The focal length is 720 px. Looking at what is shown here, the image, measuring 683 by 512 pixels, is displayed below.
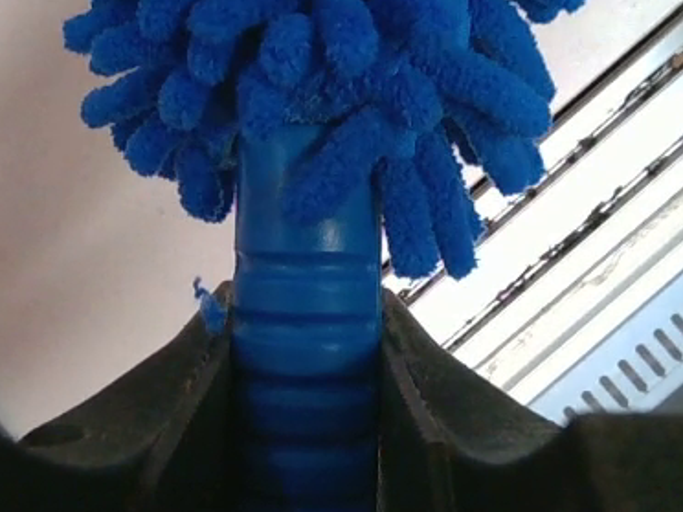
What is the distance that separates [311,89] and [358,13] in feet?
0.042

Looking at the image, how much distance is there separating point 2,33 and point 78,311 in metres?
0.139

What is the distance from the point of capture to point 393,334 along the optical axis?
117mm

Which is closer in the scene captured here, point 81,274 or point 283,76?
point 283,76

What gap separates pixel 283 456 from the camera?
11.4cm

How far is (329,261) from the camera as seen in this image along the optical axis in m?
0.114

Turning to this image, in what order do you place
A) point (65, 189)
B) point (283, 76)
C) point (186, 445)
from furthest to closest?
1. point (65, 189)
2. point (283, 76)
3. point (186, 445)

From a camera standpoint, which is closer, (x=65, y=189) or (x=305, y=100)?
(x=305, y=100)

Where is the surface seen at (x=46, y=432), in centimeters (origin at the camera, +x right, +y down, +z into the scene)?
(-3.2, 1.9, 7.7)

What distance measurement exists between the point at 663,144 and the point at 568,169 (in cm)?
4.7

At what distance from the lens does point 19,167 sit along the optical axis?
0.339 metres

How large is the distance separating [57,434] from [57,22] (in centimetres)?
31.0

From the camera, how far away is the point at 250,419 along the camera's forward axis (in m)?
0.116

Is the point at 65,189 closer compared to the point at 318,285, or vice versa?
the point at 318,285

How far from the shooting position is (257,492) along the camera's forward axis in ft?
0.378

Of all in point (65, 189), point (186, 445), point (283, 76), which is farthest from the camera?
point (65, 189)

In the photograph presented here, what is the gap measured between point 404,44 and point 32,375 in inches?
11.80

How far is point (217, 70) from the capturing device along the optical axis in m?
0.106

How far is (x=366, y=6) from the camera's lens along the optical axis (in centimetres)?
10.3

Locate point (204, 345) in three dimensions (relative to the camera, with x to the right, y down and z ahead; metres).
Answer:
(-0.021, 0.014, 0.110)

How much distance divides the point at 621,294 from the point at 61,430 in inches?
12.28

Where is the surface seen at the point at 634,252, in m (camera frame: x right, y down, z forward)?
(0.137, -0.002, 0.344)

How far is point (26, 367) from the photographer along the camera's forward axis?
0.343 metres
